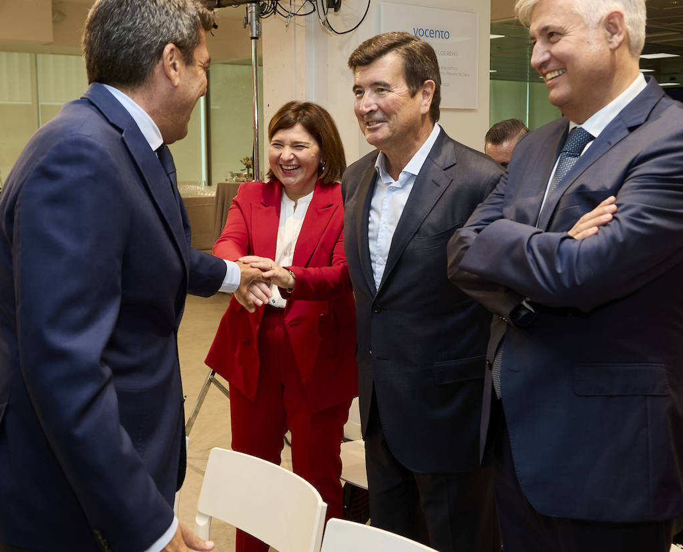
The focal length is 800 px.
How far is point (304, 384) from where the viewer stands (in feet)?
8.79

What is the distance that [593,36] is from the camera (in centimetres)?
159

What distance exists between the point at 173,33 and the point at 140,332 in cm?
53

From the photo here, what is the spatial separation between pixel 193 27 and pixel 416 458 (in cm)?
129

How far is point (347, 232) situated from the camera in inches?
93.1

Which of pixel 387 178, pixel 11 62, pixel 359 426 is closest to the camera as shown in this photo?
pixel 387 178

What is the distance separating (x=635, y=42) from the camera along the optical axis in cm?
163

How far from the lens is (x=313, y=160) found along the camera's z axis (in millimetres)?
2782

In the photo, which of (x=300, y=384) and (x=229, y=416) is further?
(x=229, y=416)

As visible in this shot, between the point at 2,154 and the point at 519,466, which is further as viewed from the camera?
the point at 2,154

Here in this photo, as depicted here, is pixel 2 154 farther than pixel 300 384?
Yes

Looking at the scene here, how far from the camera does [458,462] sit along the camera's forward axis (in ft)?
7.13

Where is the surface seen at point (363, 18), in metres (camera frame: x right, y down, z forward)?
(0.13, -1.49, 4.60)

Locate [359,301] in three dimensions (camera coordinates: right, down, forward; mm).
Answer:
(54, 75, 2347)

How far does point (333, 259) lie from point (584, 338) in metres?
1.31

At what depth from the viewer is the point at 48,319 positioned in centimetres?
121

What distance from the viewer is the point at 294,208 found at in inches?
113

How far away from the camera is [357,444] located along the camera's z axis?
3208 millimetres

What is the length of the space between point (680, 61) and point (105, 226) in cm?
1553

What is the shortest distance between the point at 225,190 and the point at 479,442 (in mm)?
7426

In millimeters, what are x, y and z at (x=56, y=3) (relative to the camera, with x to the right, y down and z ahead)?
(-4351, -4152, 12243)

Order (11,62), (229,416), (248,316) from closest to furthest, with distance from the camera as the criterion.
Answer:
(248,316) < (229,416) < (11,62)

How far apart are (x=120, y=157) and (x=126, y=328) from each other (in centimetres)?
28
